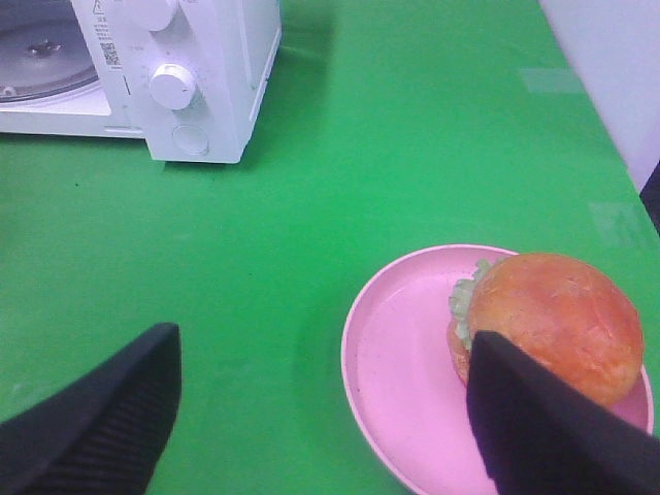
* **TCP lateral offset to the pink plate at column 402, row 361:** 5.8cm to the right.
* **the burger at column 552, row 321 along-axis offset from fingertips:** 15.3cm.
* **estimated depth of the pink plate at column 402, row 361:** 38.1cm.
